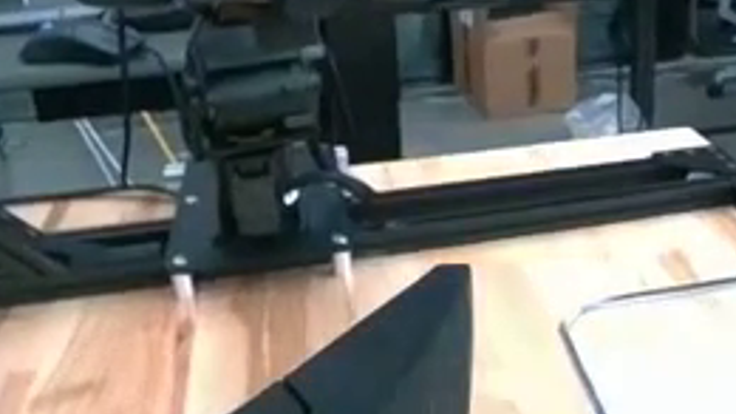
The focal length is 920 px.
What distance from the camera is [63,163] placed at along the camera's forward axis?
3.023 m

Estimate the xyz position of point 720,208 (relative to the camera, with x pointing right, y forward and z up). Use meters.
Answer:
(0.271, 0.675, -0.002)

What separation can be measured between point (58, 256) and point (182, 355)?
0.137 metres

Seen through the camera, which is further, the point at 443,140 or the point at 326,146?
the point at 443,140

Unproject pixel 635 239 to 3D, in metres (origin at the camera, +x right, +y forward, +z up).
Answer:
(0.194, 0.648, -0.024)

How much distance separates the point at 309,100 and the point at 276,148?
0.135 ft

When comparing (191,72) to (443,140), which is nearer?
(191,72)

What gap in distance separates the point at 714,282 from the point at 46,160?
2.759 m

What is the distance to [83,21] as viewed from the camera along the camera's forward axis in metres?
1.004

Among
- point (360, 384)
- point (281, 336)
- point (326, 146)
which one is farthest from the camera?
point (326, 146)

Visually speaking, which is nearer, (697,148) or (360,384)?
(360,384)

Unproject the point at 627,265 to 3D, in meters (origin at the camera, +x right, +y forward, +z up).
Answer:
(0.178, 0.617, -0.041)

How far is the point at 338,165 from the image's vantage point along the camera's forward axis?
0.716 metres

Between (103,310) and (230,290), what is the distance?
0.259 ft

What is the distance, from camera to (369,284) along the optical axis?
0.633m

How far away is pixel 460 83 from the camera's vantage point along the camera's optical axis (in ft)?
10.889

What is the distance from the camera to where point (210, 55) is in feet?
2.003

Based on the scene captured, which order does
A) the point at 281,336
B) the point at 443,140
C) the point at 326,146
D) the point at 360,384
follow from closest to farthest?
the point at 360,384
the point at 281,336
the point at 326,146
the point at 443,140

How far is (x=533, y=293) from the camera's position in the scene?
597 mm

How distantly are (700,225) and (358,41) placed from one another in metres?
0.420

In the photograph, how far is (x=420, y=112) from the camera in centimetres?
325.2

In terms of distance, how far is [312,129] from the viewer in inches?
25.66

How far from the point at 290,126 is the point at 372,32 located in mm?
328
